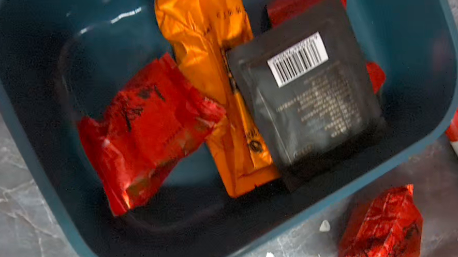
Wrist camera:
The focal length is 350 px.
[request] Which way across the photo must the orange packet at pixel (205, 16) be dragged so that it reaches the black sachet at pixel (304, 98)? Answer right or left.
Options: left | right
[reply] right
[request] Is the black sachet at pixel (304, 98) thinner than 20 centimetres in width?
Options: Yes | No
[reply] Yes
[request] right or left: where does the boxed red packet at pixel (148, 134) have to go to get to the black sachet at pixel (304, 98)?
Options: right | left
[reply] right
[request] Image-space vertical direction needed to move the boxed red packet at pixel (148, 134) onto the orange packet at pixel (205, 16): up or down?
Options: down | up
[reply] up
[request] From what you can see on screen, is the black sachet at pixel (304, 98) up or down from the orange packet at pixel (205, 16)?
Options: down | up
[reply] down
